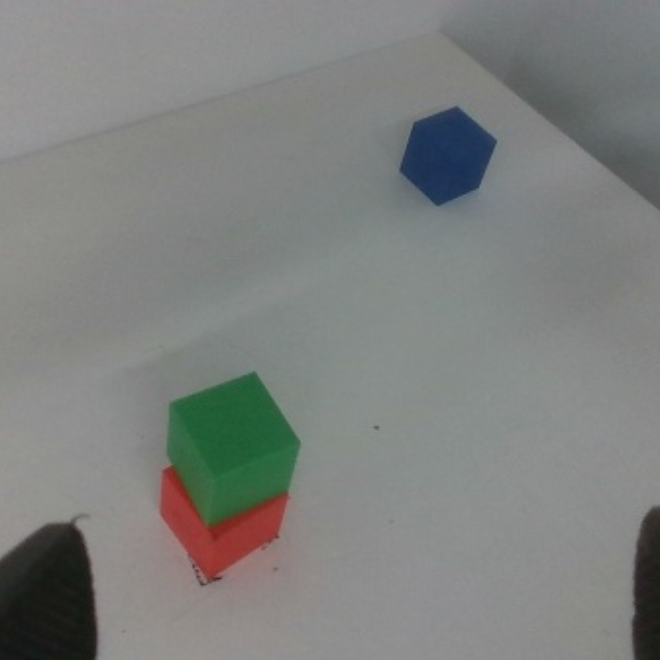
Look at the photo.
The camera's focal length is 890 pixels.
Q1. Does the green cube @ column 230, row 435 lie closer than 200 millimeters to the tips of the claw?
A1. No.

